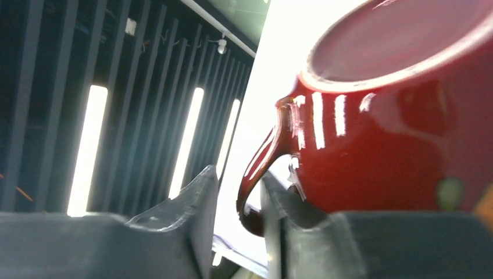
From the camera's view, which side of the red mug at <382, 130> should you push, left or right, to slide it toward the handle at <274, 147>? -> right
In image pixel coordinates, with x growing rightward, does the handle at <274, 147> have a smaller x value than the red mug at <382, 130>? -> yes
